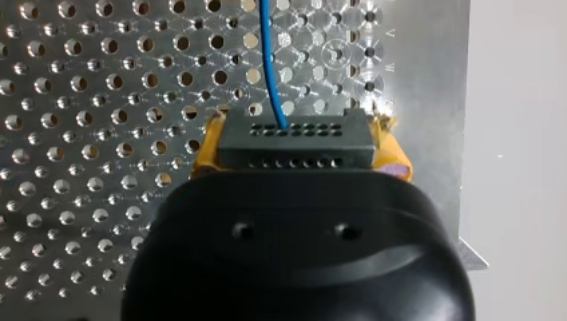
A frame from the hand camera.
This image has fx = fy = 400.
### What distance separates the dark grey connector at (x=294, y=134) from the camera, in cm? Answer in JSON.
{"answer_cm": 11.3}

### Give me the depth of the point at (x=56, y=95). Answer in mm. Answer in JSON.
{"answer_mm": 231}

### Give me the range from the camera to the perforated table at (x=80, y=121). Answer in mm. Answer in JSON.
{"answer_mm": 235}

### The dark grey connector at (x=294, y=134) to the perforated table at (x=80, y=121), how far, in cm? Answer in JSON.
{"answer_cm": 17.3}

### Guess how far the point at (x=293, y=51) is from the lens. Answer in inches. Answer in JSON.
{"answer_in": 9.4}

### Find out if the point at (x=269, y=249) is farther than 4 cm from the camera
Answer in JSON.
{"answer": true}

